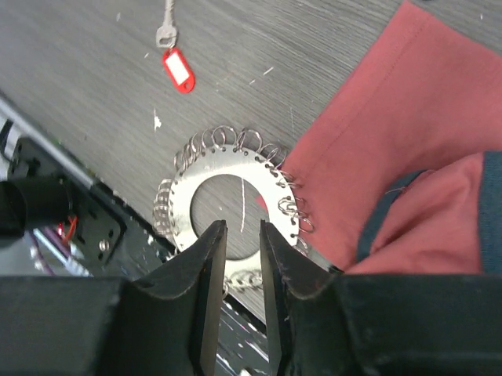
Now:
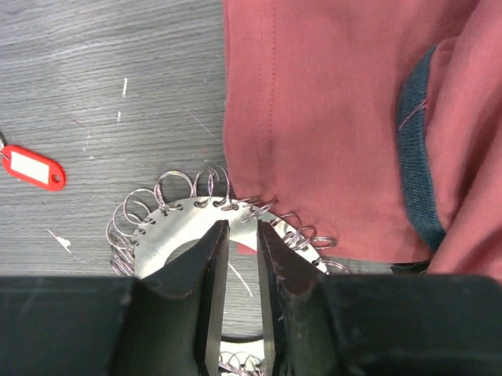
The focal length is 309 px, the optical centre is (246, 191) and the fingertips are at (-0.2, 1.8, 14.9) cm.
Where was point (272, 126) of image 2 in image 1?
[328, 150]
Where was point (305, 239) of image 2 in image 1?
[298, 217]
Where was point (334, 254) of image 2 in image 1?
[306, 238]
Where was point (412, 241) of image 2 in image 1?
[350, 256]
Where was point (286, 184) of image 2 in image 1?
[311, 182]
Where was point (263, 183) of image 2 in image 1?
[300, 172]
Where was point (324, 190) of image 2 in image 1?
[327, 198]
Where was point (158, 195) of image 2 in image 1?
[237, 138]
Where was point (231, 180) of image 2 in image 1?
[286, 160]
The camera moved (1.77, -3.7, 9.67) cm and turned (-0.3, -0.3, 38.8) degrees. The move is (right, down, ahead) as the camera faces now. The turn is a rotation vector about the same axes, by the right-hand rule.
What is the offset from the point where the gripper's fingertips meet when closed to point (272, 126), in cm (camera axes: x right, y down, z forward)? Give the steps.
Same point in image 1: (328, 150)
Lens distortion: small
With the camera's turn undone = (328, 150) rotated by (0.3, 0.3, -38.8) degrees = (285, 105)
Shift in y = 105 - 126 = -21 px
Pixels from centre = 105 - 191 = -86 px
Depth = (focal length × move down - pixels from centre × move ahead) / shift = (309 × (-3.7) - (-86) × 9.67) / (-21) = (-1143.3 - (-831.62)) / (-21) = -311.68 / (-21) = 14.8 cm
Right of the camera = (x - centre x) × depth / focal length = (272 - 246) × 14.8 / 309 = 1.2 cm
Down from the camera = (y - centre y) × depth / focal length = (126 - 191) × 14.8 / 309 = -3.1 cm
Offset = (right, down, depth) - fingertips = (1.2, -3.1, 14.8) - (-0.2, 1.8, 14.9) = (1.4, -4.9, -0.1) cm
If I closed now, would that point be between the fingertips? no
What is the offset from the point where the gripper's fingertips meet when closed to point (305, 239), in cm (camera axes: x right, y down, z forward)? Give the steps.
Same point in image 1: (298, 217)
Lens distortion: small
With the camera's turn undone = (298, 217) rotated by (0.3, 0.3, -38.8) degrees = (304, 177)
Shift in y = 177 - 239 = -62 px
Pixels from centre = 177 - 191 = -14 px
Depth = (focal length × move down - pixels from centre × move ahead) / shift = (309 × (-3.7) - (-14) × 9.67) / (-62) = (-1143.3 - (-135.38)) / (-62) = -1007.92 / (-62) = 16.3 cm
Right of the camera = (x - centre x) × depth / focal length = (305 - 246) × 16.3 / 309 = 3.1 cm
Down from the camera = (y - centre y) × depth / focal length = (239 - 191) × 16.3 / 309 = 2.5 cm
Offset = (right, down, depth) - fingertips = (3.1, 2.5, 16.3) - (-0.2, 1.8, 14.9) = (3.3, 0.7, 1.4) cm
If I closed now, would that point be between the fingertips? maybe
